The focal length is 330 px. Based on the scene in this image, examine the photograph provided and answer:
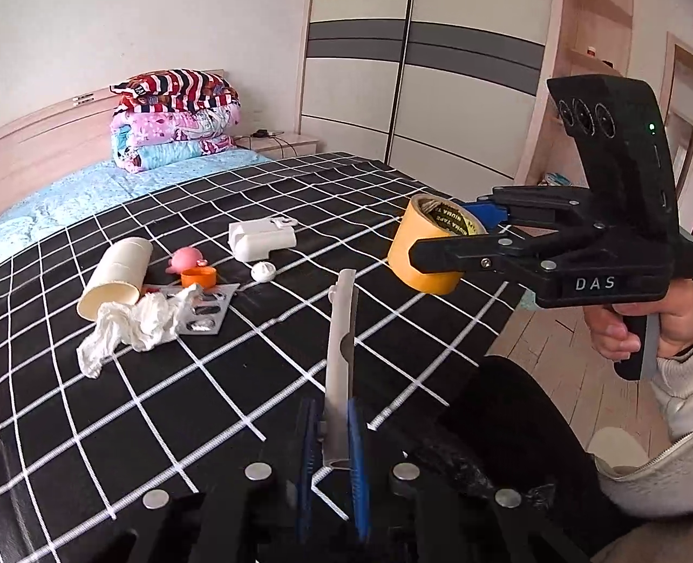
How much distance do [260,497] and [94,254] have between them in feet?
1.18

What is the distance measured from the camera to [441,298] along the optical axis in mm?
283

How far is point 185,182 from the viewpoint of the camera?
48.6 centimetres

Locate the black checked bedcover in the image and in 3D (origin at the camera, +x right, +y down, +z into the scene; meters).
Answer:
(51, 416), at (-0.189, 0.078, 0.135)

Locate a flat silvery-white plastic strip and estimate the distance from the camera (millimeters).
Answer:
(341, 357), 136 millimeters

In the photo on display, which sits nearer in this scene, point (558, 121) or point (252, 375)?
point (252, 375)

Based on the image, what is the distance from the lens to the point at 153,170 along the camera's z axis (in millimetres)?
1309

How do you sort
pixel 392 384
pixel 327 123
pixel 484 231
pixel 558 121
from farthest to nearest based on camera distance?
pixel 327 123 > pixel 558 121 > pixel 392 384 > pixel 484 231

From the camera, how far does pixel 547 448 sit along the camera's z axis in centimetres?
32.3

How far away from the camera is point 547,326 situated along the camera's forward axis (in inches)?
59.97

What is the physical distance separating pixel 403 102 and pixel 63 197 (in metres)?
1.90

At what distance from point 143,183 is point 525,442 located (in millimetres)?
1494

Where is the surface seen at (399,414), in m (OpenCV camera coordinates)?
(0.032, 0.077, 0.182)

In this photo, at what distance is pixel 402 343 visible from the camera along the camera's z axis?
231 mm

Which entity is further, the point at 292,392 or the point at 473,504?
the point at 292,392

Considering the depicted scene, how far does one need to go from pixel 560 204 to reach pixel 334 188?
1.174 ft

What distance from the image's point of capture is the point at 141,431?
0.480 ft

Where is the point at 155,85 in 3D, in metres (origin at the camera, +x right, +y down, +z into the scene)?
(-0.848, -0.950, 1.150)

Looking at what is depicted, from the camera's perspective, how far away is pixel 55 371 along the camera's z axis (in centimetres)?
16.4
